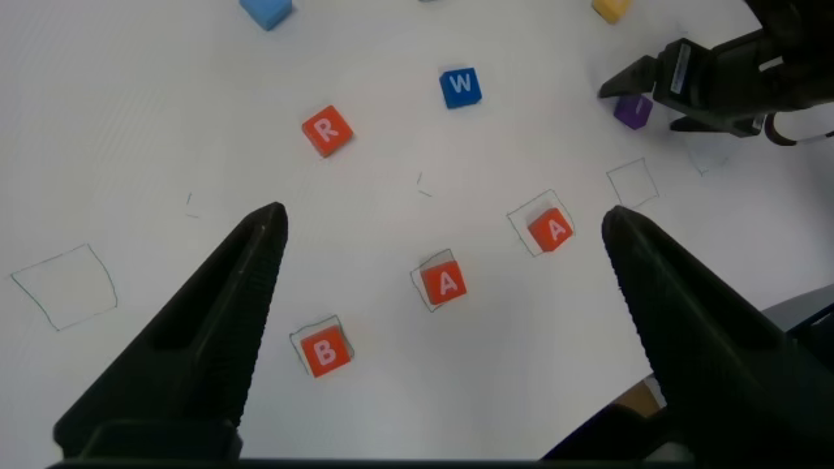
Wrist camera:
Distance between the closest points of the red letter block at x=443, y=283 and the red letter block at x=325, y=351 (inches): 3 inches
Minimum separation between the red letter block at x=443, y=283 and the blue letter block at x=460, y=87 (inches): 5 inches
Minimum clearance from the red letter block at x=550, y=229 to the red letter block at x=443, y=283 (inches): 3 inches
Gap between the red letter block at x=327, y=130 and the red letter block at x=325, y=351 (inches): 5 inches
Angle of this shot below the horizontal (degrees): 73°
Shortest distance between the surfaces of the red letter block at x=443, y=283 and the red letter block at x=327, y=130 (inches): 5 inches
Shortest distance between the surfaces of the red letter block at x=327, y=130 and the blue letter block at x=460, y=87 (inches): 4 inches
